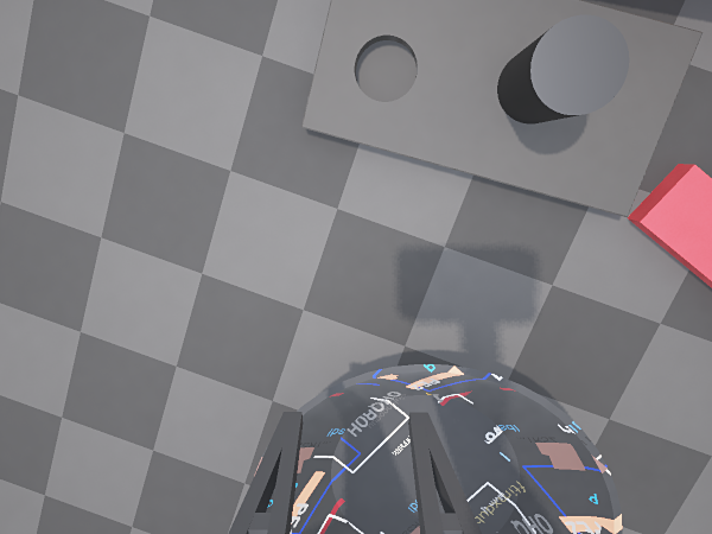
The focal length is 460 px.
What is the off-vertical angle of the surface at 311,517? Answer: 43 deg
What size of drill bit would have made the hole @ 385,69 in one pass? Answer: 2.3 cm
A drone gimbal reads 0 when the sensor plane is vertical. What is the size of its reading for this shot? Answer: 75 deg
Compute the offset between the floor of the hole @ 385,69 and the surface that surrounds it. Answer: 0.8 cm
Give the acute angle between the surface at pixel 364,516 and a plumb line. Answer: 90 deg
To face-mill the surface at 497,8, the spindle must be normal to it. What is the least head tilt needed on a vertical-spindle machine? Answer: 0 deg
